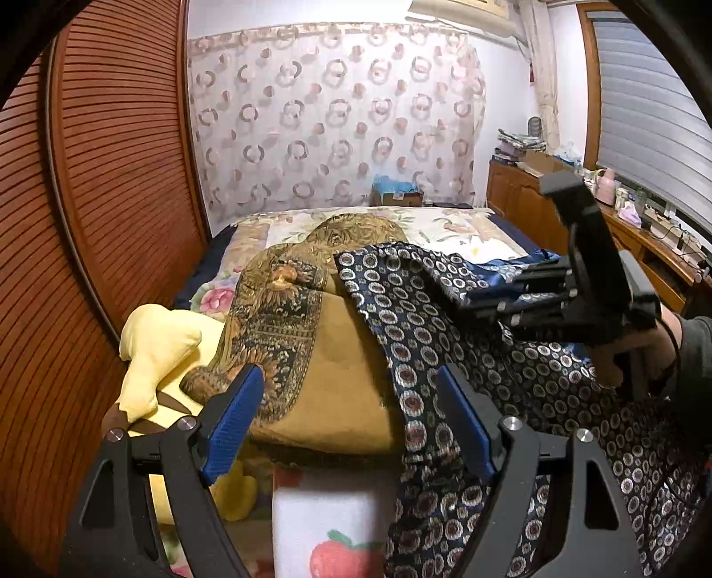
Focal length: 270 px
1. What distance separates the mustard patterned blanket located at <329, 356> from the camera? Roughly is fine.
190 millimetres
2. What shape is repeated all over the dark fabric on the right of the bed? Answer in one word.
Circles
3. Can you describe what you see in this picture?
A bedroom with a bed covered in patterned blankets and fabric, a yellow plush toy on the left, and a hand holding a black device on the right.
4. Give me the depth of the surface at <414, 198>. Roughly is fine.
1700 millimetres
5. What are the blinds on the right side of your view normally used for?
They are used to cover a window and control how much light comes in.
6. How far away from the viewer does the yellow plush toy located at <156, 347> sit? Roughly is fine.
313 millimetres
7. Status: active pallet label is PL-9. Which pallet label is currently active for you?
The active pallet label is PL-9.
